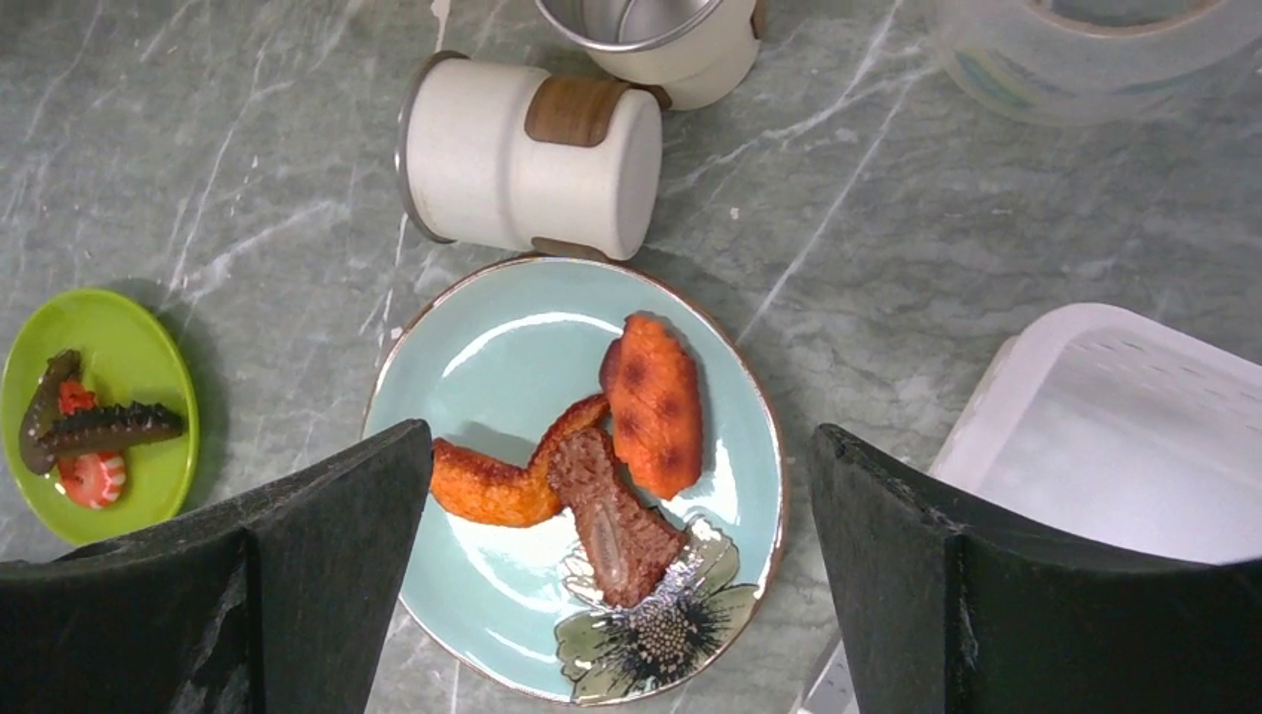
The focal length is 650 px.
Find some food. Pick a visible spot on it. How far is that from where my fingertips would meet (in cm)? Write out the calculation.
Where the fingertips would meet: at (617, 435), depth ≈ 14.9 cm
Food: at (633, 543), depth ≈ 27.5 cm
Ahead = object depth - fingertip depth = 27.5 - 14.9 = 12.6 cm
Right of the fingertips ≈ 0.2 cm
Down from the fingertips ≈ 6.2 cm
Distance = √(ahead² + right² + down²) = √(12.6² + 0.2² + 6.2²) = 14.0 cm
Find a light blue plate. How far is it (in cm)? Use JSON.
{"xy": [497, 353], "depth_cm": 30.0}
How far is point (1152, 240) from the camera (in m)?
0.24
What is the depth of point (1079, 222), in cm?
24.2
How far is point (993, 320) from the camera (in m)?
0.25
